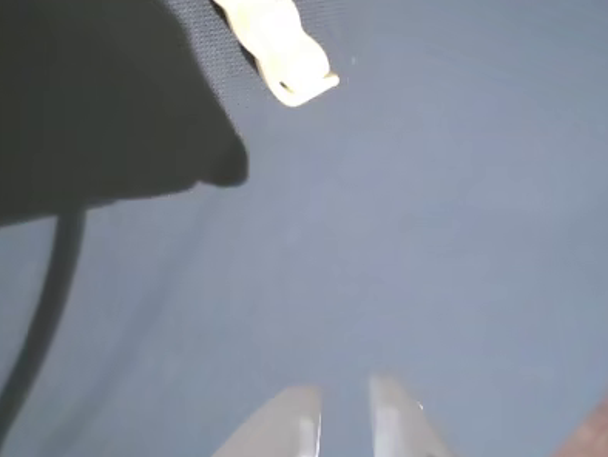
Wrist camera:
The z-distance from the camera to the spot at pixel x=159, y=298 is 13.9 cm.
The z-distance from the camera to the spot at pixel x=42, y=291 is 12.9 cm.
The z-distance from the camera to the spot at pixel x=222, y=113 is 13.3 cm.
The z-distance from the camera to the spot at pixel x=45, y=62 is 11.7 cm.
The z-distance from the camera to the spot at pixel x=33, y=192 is 12.3 cm.
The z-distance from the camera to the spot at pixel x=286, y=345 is 15.5 cm.
